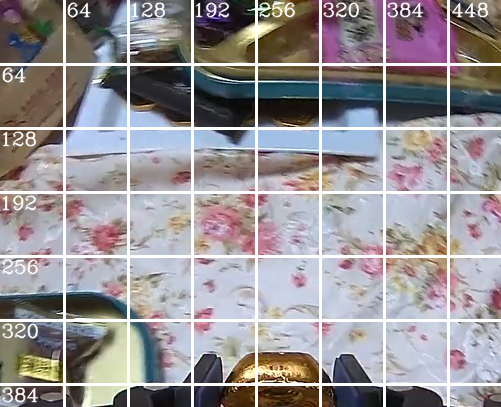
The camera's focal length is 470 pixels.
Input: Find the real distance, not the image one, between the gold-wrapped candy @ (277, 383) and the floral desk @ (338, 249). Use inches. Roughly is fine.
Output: 7
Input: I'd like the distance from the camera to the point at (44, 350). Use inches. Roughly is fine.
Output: 10
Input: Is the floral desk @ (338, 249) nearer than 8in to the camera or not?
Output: no
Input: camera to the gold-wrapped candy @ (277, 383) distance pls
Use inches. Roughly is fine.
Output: 5
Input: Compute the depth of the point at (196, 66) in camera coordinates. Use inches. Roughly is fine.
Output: 13
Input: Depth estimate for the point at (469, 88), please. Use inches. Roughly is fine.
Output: 13
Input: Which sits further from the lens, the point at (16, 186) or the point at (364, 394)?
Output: point at (16, 186)
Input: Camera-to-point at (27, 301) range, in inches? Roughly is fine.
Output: 11
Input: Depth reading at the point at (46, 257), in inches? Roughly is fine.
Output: 13
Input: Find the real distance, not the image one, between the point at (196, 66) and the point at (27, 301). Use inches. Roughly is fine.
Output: 8
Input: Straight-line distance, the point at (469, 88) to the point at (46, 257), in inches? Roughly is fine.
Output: 13
